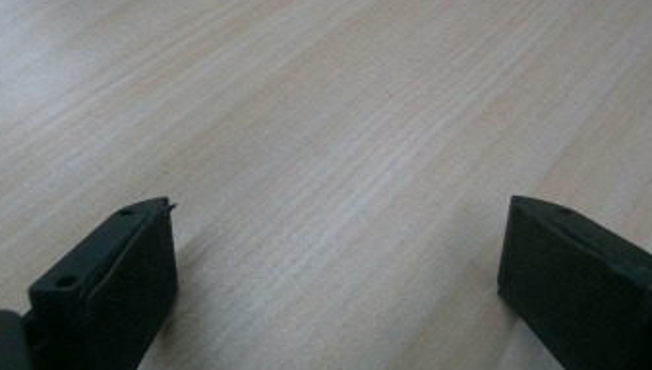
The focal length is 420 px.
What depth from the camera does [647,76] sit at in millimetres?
144

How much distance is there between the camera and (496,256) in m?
0.11

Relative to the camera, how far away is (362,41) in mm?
146

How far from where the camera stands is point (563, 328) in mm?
76

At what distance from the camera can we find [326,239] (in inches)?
4.30

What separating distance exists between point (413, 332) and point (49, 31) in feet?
0.50

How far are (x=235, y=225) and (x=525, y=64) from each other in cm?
11.0

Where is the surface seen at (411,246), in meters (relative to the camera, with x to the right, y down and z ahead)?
(0.022, 0.016, 0.110)

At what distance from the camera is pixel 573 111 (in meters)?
0.14

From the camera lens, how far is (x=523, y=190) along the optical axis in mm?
120

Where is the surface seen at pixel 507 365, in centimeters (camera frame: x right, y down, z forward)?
(4.1, 4.1, 9.7)

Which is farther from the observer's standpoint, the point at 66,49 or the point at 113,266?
the point at 66,49

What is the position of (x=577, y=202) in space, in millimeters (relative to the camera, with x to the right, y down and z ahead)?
(69, 5, 119)

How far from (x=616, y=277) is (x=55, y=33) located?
0.17 m

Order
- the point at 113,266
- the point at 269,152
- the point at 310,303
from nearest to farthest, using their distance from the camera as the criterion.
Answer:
the point at 113,266
the point at 310,303
the point at 269,152

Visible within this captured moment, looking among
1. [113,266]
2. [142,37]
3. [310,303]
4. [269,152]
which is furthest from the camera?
[142,37]

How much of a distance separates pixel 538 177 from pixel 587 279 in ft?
0.19

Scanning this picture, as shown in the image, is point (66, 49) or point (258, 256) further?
point (66, 49)

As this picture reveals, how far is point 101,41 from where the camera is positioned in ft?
0.46

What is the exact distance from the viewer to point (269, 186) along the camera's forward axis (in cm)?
11.6

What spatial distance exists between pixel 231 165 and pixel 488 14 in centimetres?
11.0

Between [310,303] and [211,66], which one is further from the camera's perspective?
[211,66]

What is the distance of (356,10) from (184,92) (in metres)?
0.07
